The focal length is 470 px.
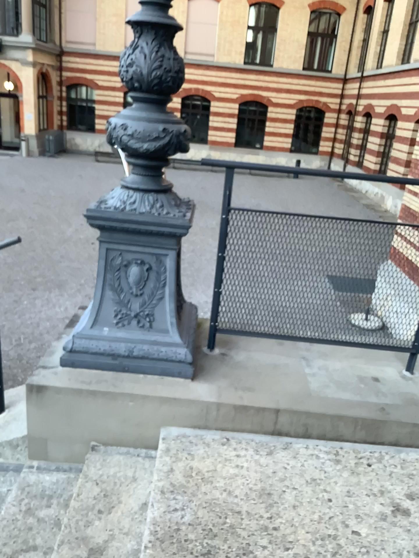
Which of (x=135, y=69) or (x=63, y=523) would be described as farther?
(x=135, y=69)

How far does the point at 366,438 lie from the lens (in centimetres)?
217

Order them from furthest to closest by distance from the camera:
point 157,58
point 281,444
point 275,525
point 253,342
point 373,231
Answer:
point 253,342 > point 373,231 > point 281,444 > point 157,58 > point 275,525

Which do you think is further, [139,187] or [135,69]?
[139,187]

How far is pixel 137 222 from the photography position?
2082mm

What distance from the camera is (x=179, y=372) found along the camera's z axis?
88.4 inches

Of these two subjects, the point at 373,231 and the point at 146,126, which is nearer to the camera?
the point at 146,126

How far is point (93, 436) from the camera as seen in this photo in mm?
2213

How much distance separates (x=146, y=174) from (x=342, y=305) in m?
1.19

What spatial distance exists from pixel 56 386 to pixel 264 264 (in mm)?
1140

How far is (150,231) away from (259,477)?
1.15 m

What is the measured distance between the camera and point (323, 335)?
2.48 meters

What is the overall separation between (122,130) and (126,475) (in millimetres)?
1495

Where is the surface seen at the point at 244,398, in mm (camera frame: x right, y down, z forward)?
(165, 583, 2166)

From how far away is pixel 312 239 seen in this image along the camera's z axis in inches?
90.7

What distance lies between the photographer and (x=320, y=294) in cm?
240

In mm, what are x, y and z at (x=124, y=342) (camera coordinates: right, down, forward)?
(-398, 328, 2213)

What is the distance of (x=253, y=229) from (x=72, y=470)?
1.44 metres

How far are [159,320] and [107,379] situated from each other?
363 mm

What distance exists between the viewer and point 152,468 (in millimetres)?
2084

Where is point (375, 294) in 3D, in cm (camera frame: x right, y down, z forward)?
(85, 11, 240)

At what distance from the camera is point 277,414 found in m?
2.16

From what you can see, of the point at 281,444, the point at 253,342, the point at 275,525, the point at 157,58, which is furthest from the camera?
the point at 253,342
